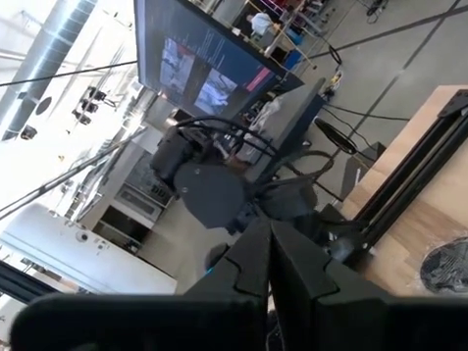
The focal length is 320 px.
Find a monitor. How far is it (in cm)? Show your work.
Position in the image: (202, 67)
Edges: (135, 21), (252, 102)
Size in pixels = sqrt((252 - 135)^2 + (102 - 21)^2) = 142 px
Physical size ≈ 41.3 cm
Depth = focal length * physical size / size in pixels = 320 * 41.3 / 142 = 93.1 cm
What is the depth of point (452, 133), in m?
0.549
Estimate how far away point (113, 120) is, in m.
4.367
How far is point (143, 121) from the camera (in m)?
4.664
